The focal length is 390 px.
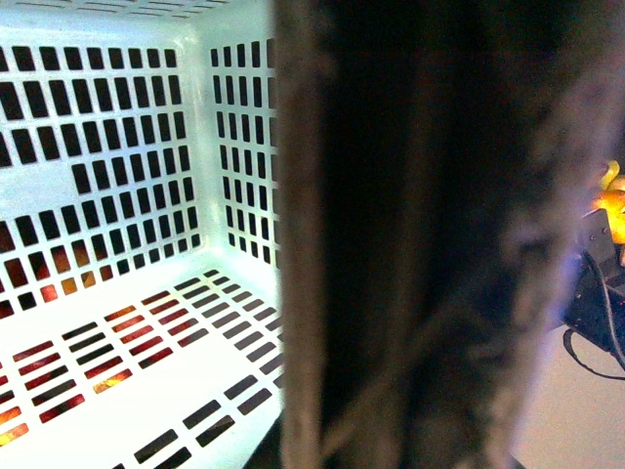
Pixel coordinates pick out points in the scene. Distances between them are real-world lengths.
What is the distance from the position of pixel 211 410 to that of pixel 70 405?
0.278 feet

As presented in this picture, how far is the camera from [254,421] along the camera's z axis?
0.753ft

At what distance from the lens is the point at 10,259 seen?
25.4cm

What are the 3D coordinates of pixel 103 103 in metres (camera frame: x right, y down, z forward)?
(-0.141, -0.093, 0.261)

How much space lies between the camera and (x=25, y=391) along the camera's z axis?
0.239 m

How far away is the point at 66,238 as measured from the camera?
0.273m

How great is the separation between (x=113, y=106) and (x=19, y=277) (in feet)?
0.437

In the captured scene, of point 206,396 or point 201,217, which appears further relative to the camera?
point 201,217

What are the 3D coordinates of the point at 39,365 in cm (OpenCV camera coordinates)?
(-18.0, 8.3, 25.5)

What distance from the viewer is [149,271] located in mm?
324

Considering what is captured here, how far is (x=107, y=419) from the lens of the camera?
8.95 inches

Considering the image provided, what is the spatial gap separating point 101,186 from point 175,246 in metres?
0.079

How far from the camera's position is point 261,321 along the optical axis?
29.4cm

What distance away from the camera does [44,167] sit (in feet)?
0.821

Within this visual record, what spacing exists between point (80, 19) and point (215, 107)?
0.318 feet

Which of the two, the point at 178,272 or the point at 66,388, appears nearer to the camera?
the point at 66,388

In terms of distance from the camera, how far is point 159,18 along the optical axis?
0.265 m

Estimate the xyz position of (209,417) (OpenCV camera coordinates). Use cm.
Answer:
(-6.2, 10.6, 23.2)

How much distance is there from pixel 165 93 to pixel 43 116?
0.269ft

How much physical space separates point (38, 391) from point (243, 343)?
0.420 ft
